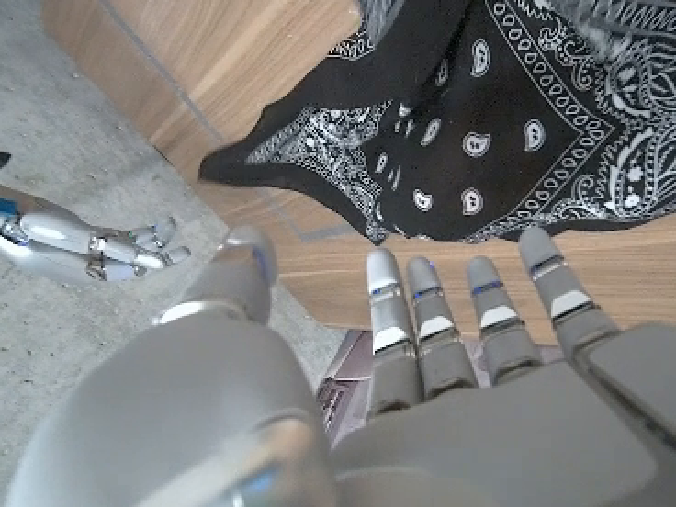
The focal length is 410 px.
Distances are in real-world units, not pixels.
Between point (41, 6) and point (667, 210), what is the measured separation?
0.958 meters

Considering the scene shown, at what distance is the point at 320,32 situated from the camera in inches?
17.24

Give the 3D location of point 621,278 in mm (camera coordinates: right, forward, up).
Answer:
(309, 404, -24)

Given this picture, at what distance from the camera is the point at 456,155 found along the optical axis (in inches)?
12.62

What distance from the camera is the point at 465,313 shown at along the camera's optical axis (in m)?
0.624

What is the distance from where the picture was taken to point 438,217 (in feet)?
1.125

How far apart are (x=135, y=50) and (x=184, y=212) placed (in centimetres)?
28.9

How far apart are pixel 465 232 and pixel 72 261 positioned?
408 millimetres

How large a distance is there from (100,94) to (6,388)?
1.574 ft

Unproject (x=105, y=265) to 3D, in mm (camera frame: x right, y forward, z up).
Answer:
(-248, 488, -15)

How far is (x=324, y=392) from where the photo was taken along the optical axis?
0.872 metres

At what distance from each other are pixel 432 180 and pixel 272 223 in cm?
49.4

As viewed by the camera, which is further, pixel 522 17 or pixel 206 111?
pixel 206 111

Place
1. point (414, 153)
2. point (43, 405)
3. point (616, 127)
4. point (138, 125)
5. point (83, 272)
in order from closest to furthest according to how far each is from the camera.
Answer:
1. point (616, 127)
2. point (414, 153)
3. point (83, 272)
4. point (43, 405)
5. point (138, 125)

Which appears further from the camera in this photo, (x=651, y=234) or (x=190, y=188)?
(x=190, y=188)

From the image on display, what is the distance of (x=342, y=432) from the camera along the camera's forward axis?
76.5 cm

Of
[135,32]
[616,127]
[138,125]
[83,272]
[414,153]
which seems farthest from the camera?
[138,125]

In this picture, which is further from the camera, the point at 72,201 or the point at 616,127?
the point at 72,201

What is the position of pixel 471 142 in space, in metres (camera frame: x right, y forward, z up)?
(0.105, 0.314, 0.079)

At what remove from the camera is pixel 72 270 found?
47.9 centimetres

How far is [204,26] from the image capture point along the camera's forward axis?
53.6 cm

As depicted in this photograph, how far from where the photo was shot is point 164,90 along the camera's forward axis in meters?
0.690

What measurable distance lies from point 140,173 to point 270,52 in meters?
0.458
